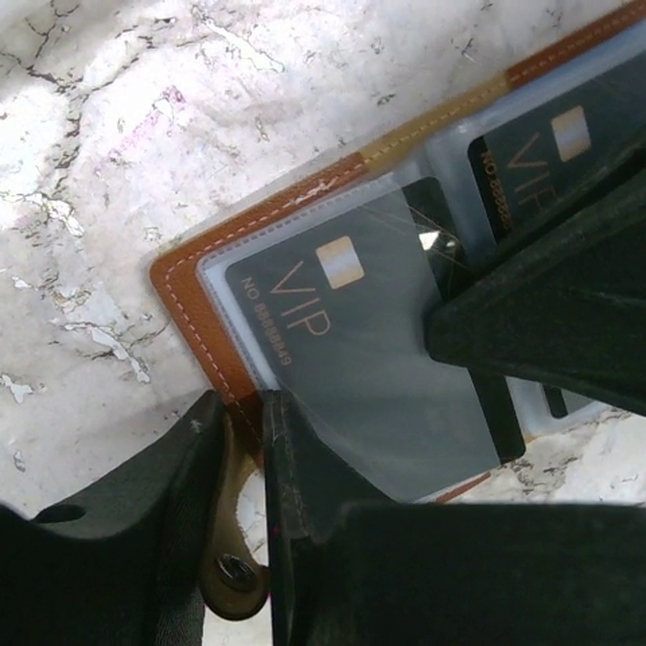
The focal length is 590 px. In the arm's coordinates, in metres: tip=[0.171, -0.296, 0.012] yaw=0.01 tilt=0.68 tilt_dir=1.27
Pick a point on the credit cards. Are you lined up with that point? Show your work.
Credit cards: at (308, 303)
Where the gripper would land if lowered straight down: (242, 400)
Error right in the image ≈ 0.016 m
Error up in the image ≈ 0.026 m
Image right, in the arm's axes = (cos(yaw), sin(yaw)) = (cos(0.01), sin(0.01)) = (1.000, 0.010)
Image up, in the arm's axes = (-sin(yaw), cos(yaw)) = (-0.010, 1.000)
Move = error right × image right + error up × image up = 0.016 × (1.000, 0.010) + 0.026 × (-0.010, 1.000) = (0.016, 0.026) m
Goal = tip + move = (0.171, -0.296) + (0.016, 0.026) = (0.187, -0.270) m
Length of the move = √(0.016² + 0.026²) = 0.031 m
Lined up (within 0.02 m)? 0.031 ≥ 0.02, so no
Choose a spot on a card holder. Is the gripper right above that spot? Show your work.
Card holder: at (178, 280)
Where the gripper would land if lowered straight down: (242, 400)
Error right in the image ≈ -0.015 m
Error up in the image ≈ 0.032 m
Image right, in the arm's axes = (cos(yaw), sin(yaw)) = (cos(0.01), sin(0.01)) = (1.000, 0.010)
Image up, in the arm's axes = (-sin(yaw), cos(yaw)) = (-0.010, 1.000)
Move = error right × image right + error up × image up = -0.015 × (1.000, 0.010) + 0.032 × (-0.010, 1.000) = (-0.015, 0.032) m
Goal = tip + move = (0.171, -0.296) + (-0.015, 0.032) = (0.156, -0.264) m
Length of the move = √((-0.015)² + 0.032²) = 0.035 m
Lined up (within 0.02 m)? 0.035 ≥ 0.02, so no
